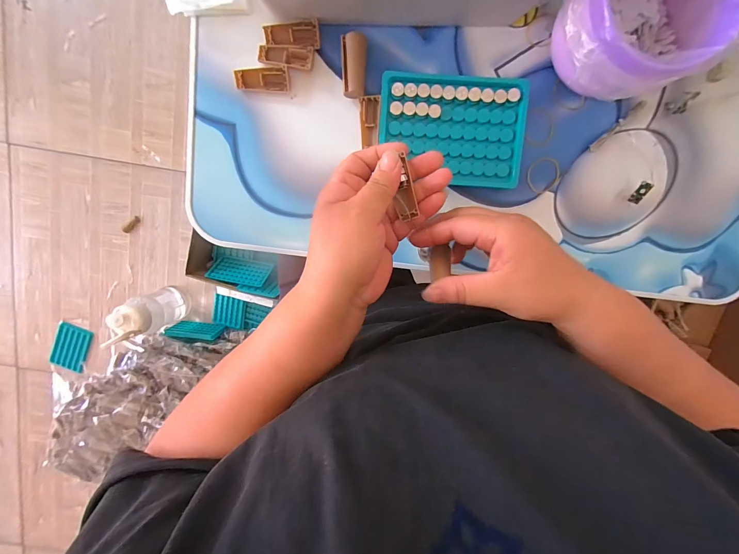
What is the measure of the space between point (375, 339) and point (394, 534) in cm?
14.8

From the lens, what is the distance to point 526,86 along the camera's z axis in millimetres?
289

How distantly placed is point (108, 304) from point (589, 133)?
1.093m

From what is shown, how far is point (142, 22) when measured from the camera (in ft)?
2.478

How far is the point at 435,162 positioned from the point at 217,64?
8.99 inches

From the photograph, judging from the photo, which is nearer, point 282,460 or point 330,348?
point 282,460

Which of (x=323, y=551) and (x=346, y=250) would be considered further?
(x=346, y=250)

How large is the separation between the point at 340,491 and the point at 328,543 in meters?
0.020

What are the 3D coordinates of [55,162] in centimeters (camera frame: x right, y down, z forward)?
(-77.3, -28.3, 79.5)

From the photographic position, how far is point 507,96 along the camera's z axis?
28.8 centimetres

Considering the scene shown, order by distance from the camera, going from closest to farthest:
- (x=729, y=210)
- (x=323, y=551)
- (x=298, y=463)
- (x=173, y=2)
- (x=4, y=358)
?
(x=323, y=551) → (x=298, y=463) → (x=173, y=2) → (x=729, y=210) → (x=4, y=358)

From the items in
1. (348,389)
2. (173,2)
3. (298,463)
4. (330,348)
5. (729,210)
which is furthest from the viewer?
(729,210)

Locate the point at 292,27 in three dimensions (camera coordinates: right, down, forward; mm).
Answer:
(-69, -224, 289)

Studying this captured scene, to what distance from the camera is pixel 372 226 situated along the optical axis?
8.46 inches

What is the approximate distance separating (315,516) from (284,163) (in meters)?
0.282

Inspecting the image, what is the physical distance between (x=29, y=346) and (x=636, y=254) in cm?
134.1

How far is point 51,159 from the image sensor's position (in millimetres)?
794

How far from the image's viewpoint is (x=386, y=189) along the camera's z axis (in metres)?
0.223

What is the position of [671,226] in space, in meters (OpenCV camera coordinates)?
(0.306, -0.051, 0.327)

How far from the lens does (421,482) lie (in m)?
0.169

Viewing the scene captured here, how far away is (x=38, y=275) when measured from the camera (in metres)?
0.847

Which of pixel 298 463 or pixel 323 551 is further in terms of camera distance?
pixel 298 463

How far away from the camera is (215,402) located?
23.9cm
